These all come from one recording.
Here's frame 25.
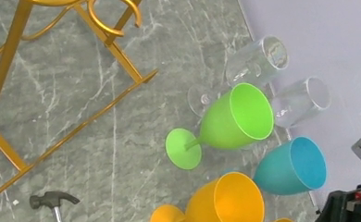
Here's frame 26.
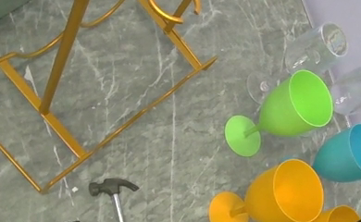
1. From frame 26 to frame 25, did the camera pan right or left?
Right
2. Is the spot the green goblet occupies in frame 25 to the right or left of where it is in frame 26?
Left
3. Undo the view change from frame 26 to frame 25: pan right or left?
Left
